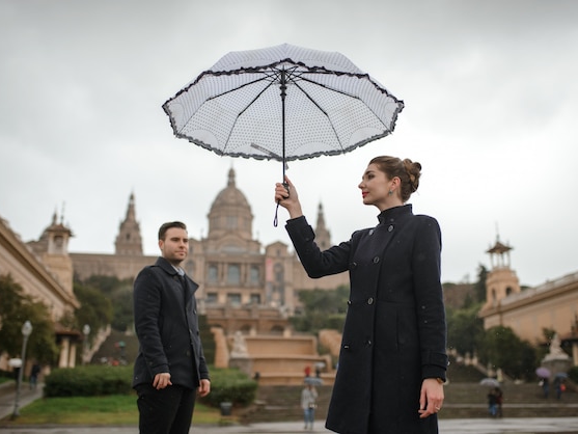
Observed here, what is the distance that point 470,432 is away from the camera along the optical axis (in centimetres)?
1239

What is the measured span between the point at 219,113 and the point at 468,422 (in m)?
15.0

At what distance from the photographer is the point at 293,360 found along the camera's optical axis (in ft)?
120

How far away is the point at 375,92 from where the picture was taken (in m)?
4.43

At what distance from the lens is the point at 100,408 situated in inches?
749

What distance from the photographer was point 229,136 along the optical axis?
15.3 feet

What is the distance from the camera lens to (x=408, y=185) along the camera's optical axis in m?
3.71

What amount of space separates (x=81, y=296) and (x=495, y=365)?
32267 millimetres

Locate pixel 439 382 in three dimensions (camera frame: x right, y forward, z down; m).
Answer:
(0.69, 3.07, 0.76)

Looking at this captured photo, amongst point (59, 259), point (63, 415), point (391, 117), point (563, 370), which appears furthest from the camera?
point (59, 259)

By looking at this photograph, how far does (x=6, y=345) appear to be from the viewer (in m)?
23.9

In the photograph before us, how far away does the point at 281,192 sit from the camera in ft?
12.2

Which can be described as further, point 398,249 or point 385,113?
point 385,113

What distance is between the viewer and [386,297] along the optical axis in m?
3.31

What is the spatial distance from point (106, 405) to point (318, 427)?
6861 millimetres

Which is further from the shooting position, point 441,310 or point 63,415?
point 63,415

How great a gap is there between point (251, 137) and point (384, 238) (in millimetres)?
1486

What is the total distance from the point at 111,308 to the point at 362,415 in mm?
50782

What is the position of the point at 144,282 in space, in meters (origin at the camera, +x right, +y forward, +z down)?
(-0.99, 4.57, 0.45)

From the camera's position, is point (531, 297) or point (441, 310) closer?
point (441, 310)

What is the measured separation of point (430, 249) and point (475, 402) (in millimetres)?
23610

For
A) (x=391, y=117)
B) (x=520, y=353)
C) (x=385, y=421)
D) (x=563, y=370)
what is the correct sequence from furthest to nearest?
(x=520, y=353) → (x=563, y=370) → (x=391, y=117) → (x=385, y=421)

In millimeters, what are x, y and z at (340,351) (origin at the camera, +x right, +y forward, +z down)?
(269, 3456, 696)
